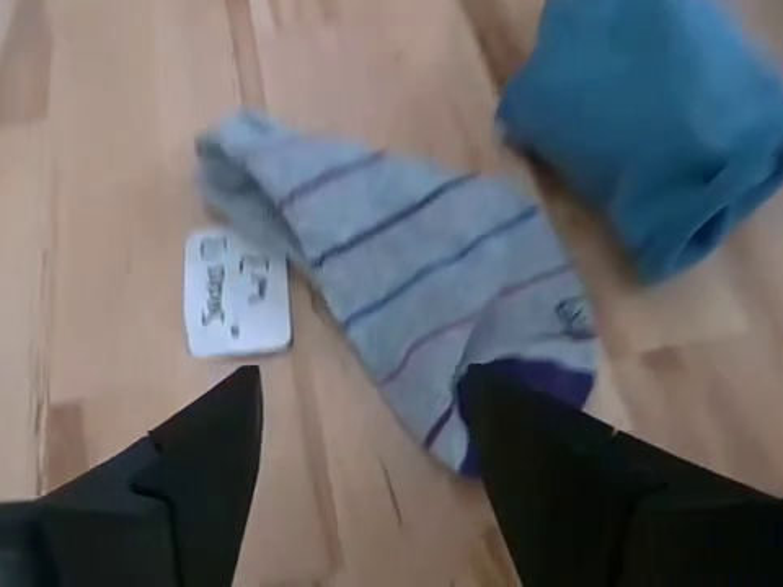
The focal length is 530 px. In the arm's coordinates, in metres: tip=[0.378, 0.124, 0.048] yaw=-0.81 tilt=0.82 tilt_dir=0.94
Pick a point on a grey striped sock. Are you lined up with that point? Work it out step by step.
Grey striped sock: pixel (424, 286)
Going straight down, the gripper lands at: (392, 435)
Error right in the image: about 0.013 m
Error up in the image: about 0.041 m
Image right, in the arm's axes = (cos(yaw), sin(yaw)) = (cos(-0.81), sin(-0.81)) = (0.689, -0.724)
Image up, in the arm's axes = (-sin(yaw), cos(yaw)) = (0.724, 0.689)
Move = error right * image right + error up * image up = 0.013 * (0.689, -0.724) + 0.041 * (0.724, 0.689) = (0.039, 0.019) m
Goal = tip + move = (0.378, 0.124) + (0.039, 0.019) = (0.417, 0.143) m
Length of the move = sqrt(0.039^2 + 0.019^2) = 0.043 m
Lined up (within 0.02 m)? 0.043 >= 0.02, so no
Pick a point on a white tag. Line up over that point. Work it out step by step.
White tag: pixel (237, 294)
Going straight down, the gripper lands at: (392, 435)
Error right in the image: about -0.050 m
Error up in the image: about 0.048 m
Image right, in the arm's axes = (cos(yaw), sin(yaw)) = (cos(-0.81), sin(-0.81)) = (0.689, -0.724)
Image up, in the arm's axes = (-sin(yaw), cos(yaw)) = (0.724, 0.689)
Move = error right * image right + error up * image up = -0.050 * (0.689, -0.724) + 0.048 * (0.724, 0.689) = (0.000, 0.069) m
Goal = tip + move = (0.378, 0.124) + (0.000, 0.069) = (0.378, 0.193) m
Length of the move = sqrt(0.000^2 + 0.069^2) = 0.069 m
Lined up to begin with (within 0.02 m)? 0.069 >= 0.02, so no
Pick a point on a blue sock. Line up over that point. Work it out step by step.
Blue sock: pixel (672, 121)
Going straight down, the gripper lands at: (392, 435)
Error right in the image: about 0.084 m
Error up in the image: about 0.075 m
Image right, in the arm's axes = (cos(yaw), sin(yaw)) = (cos(-0.81), sin(-0.81)) = (0.689, -0.724)
Image up, in the arm's axes = (-sin(yaw), cos(yaw)) = (0.724, 0.689)
Move = error right * image right + error up * image up = 0.084 * (0.689, -0.724) + 0.075 * (0.724, 0.689) = (0.112, -0.009) m
Goal = tip + move = (0.378, 0.124) + (0.112, -0.009) = (0.490, 0.115) m
Length of the move = sqrt(0.112^2 + (-0.009)^2) = 0.112 m
Lined up to begin with (within 0.02 m)? 0.112 >= 0.02, so no
